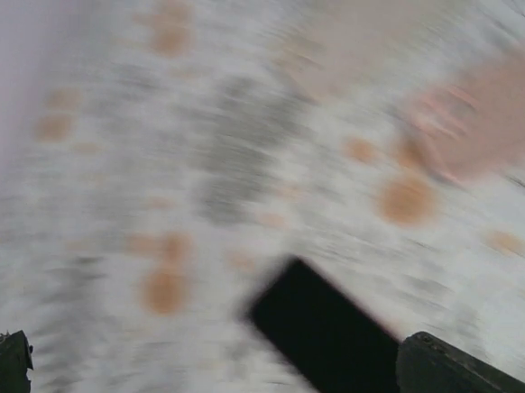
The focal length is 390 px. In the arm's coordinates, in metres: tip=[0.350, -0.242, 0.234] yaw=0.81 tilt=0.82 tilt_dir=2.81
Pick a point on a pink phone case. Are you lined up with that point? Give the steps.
Pink phone case: pixel (486, 119)
Going straight down, the gripper lands at: (337, 338)
Offset right in the image ≈ 0.122 m
Offset up in the image ≈ 0.153 m
Image right, in the arm's axes = (cos(yaw), sin(yaw)) = (cos(0.81), sin(0.81)) = (0.689, 0.724)
Image up, in the arm's axes = (-sin(yaw), cos(yaw)) = (-0.724, 0.689)
Move = offset right × image right + offset up × image up = 0.122 × (0.689, 0.724) + 0.153 × (-0.724, 0.689) = (-0.027, 0.194) m
Goal = tip + move = (0.350, -0.242) + (-0.027, 0.194) = (0.323, -0.048) m
Distance to move = √((-0.027)² + 0.194²) = 0.196 m
Lined up (within 0.02 m)? 0.196 ≥ 0.02, so no
